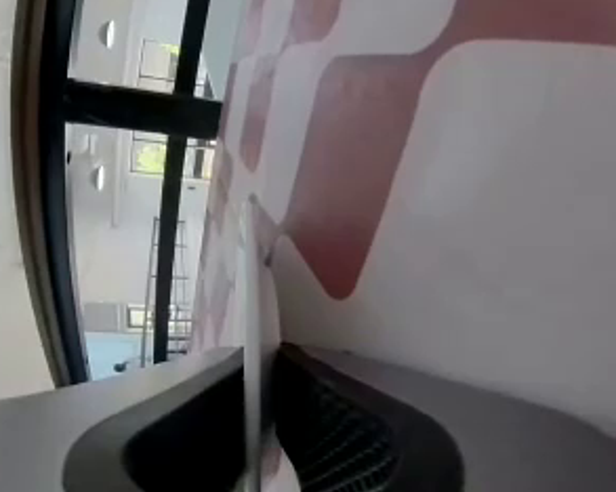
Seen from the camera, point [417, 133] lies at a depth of 7.9 centimetres.
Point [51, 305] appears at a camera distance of 45.0 centimetres.
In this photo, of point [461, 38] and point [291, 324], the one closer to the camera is point [461, 38].
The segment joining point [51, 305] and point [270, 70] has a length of 53.9 centimetres.
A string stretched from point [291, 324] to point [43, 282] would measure 50.2 centimetres.
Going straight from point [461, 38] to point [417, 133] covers 2.6 centimetres.
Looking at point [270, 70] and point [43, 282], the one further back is point [43, 282].
